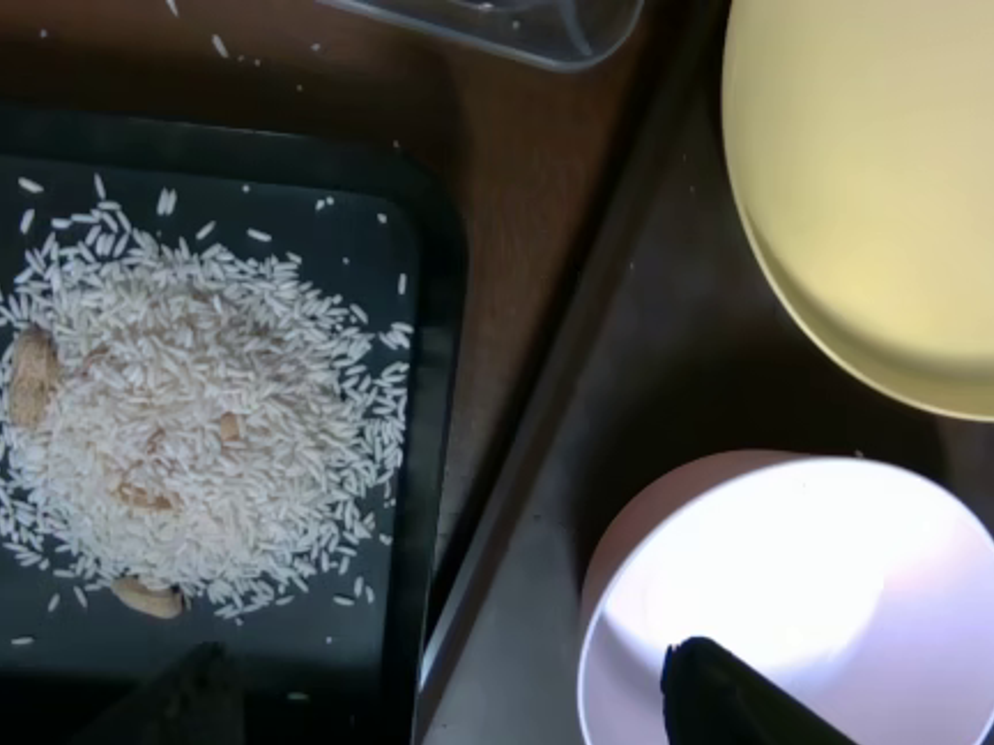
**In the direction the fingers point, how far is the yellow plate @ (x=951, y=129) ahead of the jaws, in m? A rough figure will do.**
0.15 m

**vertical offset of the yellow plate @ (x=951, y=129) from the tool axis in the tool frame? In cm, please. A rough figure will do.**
5 cm up

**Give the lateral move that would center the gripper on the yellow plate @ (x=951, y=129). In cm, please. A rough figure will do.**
14 cm right

